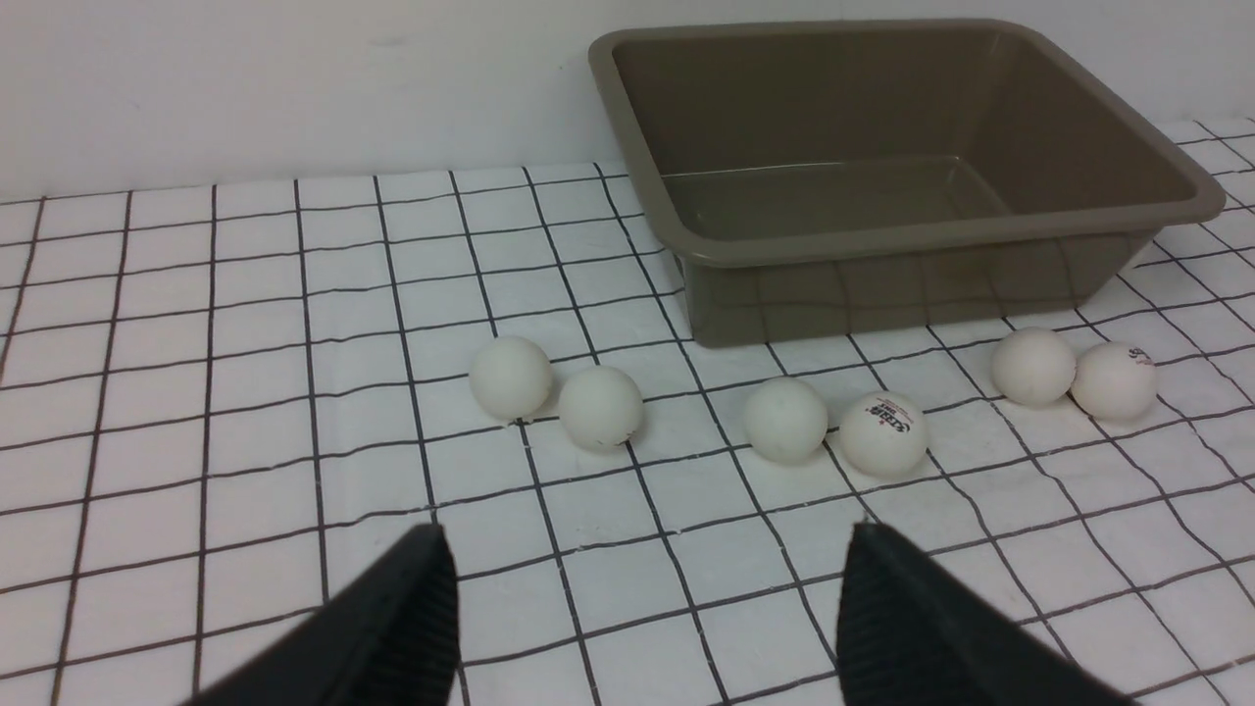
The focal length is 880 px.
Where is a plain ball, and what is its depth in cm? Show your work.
Location: (786, 410)
Endpoints: (755, 390), (814, 449)
Size in pixels = sqrt((814 - 755)^2 + (449 - 390)^2) = 83 px
Real size ≈ 3.9 cm
Distance = focal length * real size / size in pixels = 880 * 3.9 / 83 = 41.3 cm
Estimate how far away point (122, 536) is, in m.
0.378
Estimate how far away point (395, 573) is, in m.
0.099
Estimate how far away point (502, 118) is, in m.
0.572
